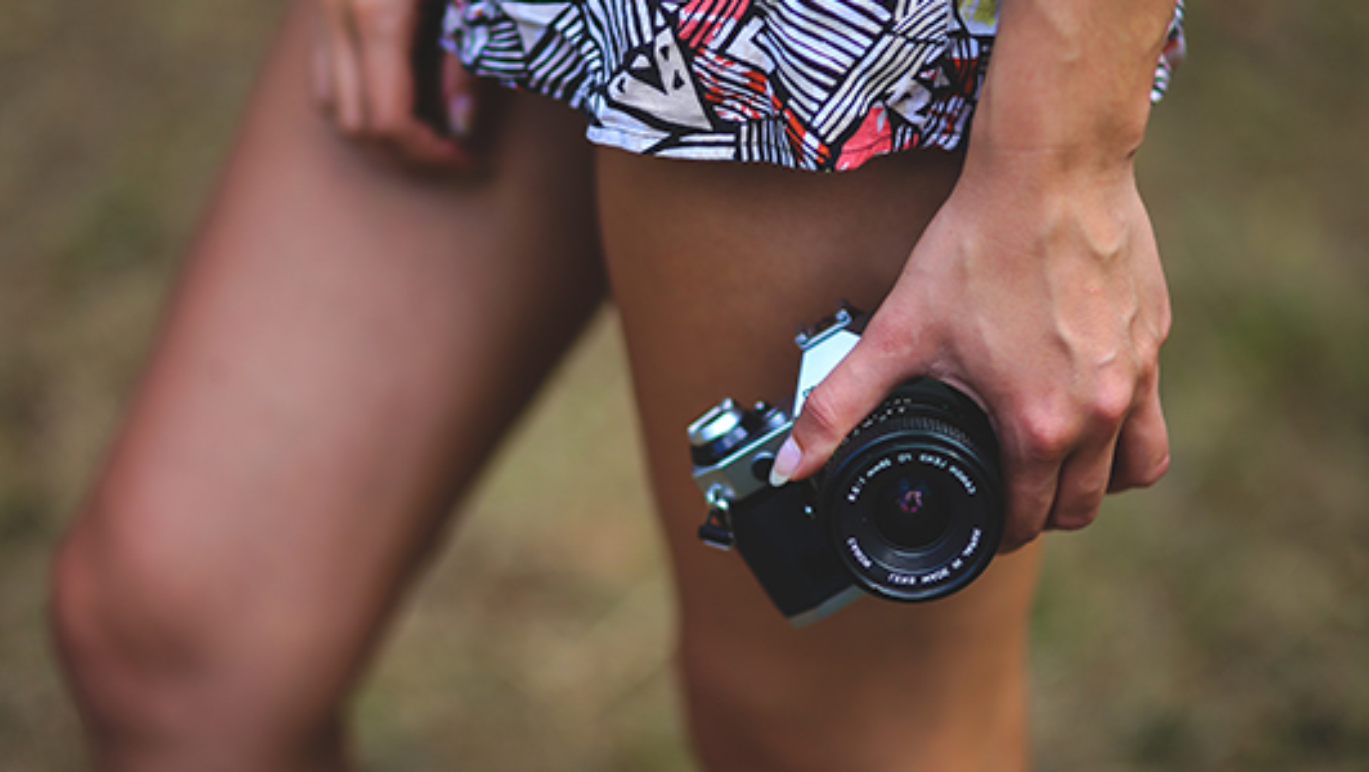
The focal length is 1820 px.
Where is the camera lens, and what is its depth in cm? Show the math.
Position in the image: (914, 495)
Opposite edges: (894, 598), (937, 382)
Span in the image = sqrt((937 - 894)^2 + (598 - 382)^2) = 220 px
Actual span: about 6.5 cm
Depth = focal length * actual span / span in the image = 1820 * 6.5 / 220 = 53.8 cm
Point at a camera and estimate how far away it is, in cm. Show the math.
Position in the image: (860, 492)
Opposite edges: (696, 482), (1002, 500)
Span in the image = sqrt((1002 - 696)^2 + (500 - 482)^2) = 307 px
Actual span: about 9.1 cm
Depth = focal length * actual span / span in the image = 1820 * 9.1 / 307 = 53.9 cm
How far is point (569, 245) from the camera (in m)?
0.685
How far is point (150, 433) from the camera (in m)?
0.676
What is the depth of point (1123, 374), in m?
0.509
